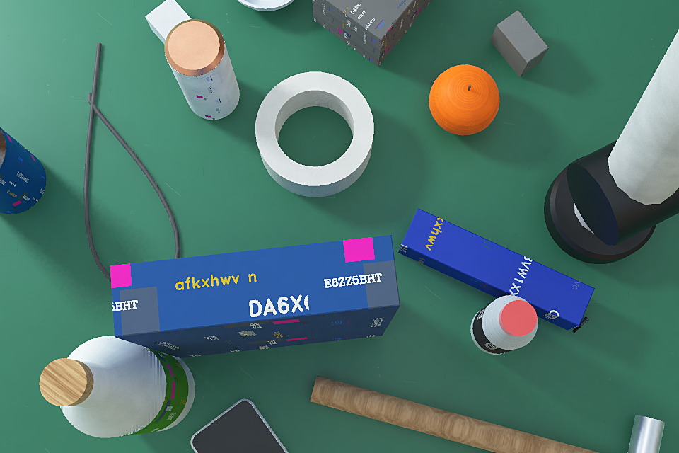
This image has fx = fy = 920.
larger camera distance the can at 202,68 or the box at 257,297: the can
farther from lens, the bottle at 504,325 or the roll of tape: the roll of tape
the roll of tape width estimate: 11 centimeters
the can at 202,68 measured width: 5 centimeters
